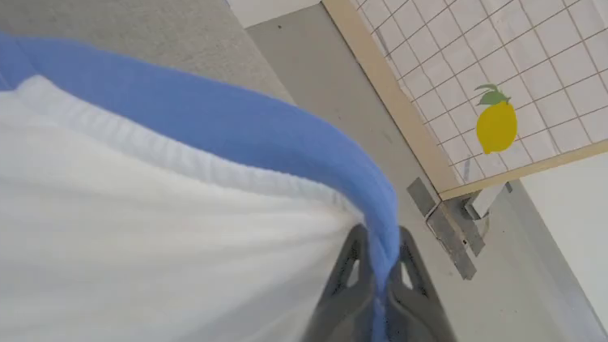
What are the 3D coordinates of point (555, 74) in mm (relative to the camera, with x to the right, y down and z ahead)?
(372, -145, 552)

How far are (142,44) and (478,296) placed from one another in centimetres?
85.0

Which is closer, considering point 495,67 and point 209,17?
point 209,17

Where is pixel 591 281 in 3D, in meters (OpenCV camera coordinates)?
(0.698, 0.268, 0.864)

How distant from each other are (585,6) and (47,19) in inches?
22.92

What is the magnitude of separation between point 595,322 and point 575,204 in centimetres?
36.1

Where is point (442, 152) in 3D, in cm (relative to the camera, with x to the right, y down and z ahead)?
(27.5, -3.7, 76.7)

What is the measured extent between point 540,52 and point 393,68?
27.2 centimetres

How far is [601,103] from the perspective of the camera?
0.523 m

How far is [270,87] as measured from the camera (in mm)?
286

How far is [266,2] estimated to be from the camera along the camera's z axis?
0.673 m

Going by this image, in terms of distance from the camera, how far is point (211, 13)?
0.278 metres

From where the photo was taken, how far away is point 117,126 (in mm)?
179

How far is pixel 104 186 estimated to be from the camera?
0.176 m

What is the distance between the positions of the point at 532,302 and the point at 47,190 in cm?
105.5

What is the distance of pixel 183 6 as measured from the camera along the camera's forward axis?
0.868 ft

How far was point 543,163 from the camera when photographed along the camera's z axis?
62.5cm

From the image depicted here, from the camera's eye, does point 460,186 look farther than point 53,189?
Yes

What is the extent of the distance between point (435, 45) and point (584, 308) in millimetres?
788

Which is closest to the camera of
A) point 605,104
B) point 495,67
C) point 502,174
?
point 605,104

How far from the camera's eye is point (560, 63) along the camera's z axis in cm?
54.0

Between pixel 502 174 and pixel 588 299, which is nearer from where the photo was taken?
pixel 502 174

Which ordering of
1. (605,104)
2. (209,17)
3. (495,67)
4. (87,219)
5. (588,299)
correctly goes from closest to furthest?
(87,219) → (209,17) → (605,104) → (495,67) → (588,299)
